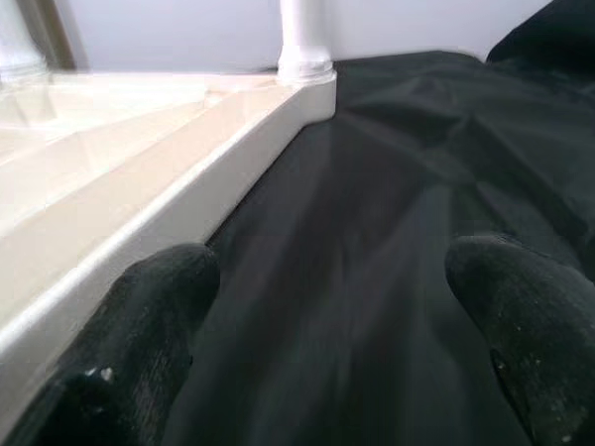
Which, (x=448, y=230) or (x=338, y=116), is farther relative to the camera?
(x=338, y=116)

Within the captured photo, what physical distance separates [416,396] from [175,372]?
0.237 feet

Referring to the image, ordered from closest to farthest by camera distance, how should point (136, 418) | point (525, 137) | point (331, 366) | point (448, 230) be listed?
point (136, 418), point (331, 366), point (448, 230), point (525, 137)

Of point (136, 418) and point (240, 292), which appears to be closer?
point (136, 418)

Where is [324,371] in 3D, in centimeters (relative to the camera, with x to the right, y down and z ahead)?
(0.8, 4.6, 12.5)

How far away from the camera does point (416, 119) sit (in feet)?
1.03

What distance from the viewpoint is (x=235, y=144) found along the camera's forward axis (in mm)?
208

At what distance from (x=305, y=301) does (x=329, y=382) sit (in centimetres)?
3.7

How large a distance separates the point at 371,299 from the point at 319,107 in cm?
20.9

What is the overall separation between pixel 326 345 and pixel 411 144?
0.609 feet

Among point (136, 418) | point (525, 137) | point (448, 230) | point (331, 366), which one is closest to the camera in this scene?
point (136, 418)

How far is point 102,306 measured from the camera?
0.07 metres

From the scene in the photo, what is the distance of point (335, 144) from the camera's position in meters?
0.29

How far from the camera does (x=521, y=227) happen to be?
18.5cm

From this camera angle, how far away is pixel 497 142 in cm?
26.5

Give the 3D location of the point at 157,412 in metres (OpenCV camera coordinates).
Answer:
(-0.024, 0.032, 0.068)

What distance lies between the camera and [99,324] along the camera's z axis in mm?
64

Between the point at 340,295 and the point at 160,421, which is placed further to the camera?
the point at 340,295

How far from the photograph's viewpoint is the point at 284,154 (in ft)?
0.93

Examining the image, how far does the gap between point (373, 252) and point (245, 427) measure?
0.09 metres

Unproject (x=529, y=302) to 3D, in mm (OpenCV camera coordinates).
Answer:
(40, 14, 68)

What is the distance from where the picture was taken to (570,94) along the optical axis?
1.193ft

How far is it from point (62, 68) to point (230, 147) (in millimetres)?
521
